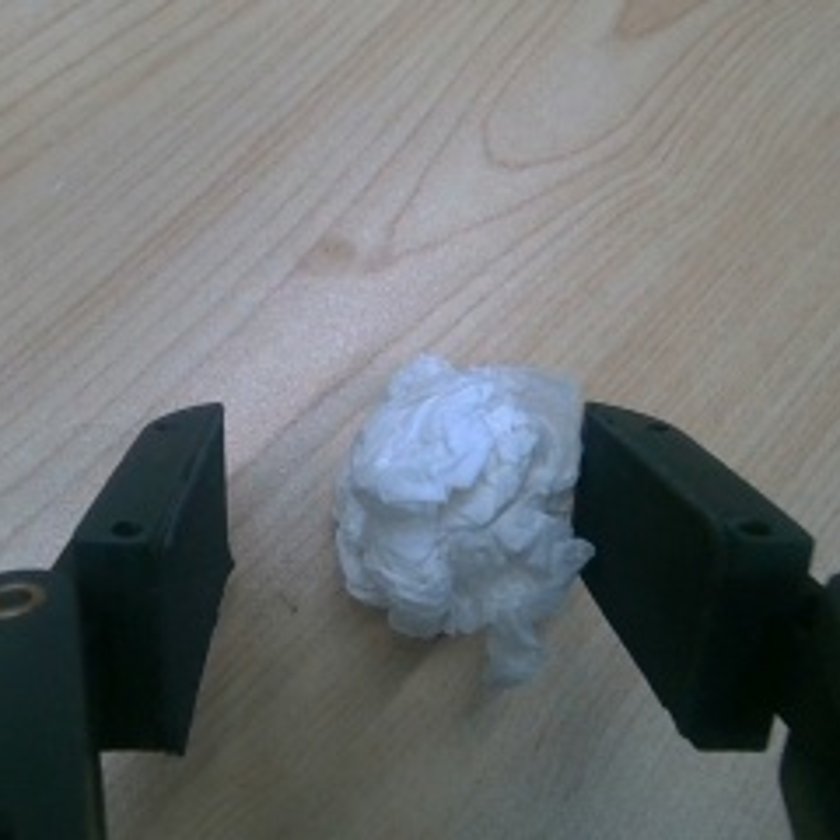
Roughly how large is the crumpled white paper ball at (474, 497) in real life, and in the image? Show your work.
True size ≈ 3.5 cm
Edges: (405, 632), (538, 374)
Size in pixels = √((538 - 405)² + (632 - 374)²) = 290 px
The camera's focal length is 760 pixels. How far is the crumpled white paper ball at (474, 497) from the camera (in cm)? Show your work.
Distance = focal length × true size / size in pixels = 760 × 3.5 / 290 = 9.2 cm
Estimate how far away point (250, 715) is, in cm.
11.1
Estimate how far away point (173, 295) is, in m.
0.128
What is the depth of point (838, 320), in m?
0.137
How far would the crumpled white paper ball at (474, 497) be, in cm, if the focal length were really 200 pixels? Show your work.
Distance = focal length × true size / size in pixels = 200 × 3.5 / 290 = 2.4 cm
